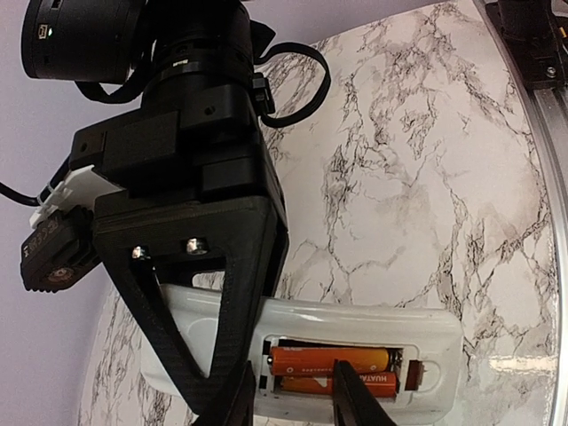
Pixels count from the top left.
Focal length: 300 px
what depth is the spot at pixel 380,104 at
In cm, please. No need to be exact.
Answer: From the viewpoint of this photo, the spot at pixel 380,104 is 34 centimeters away.
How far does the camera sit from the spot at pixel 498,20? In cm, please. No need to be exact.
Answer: Judging by eye, the spot at pixel 498,20 is 27 centimeters from the camera.
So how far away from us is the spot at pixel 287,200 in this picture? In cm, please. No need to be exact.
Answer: Relative to the camera, the spot at pixel 287,200 sits at a depth of 35 centimeters.
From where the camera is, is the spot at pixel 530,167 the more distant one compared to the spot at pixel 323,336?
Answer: yep
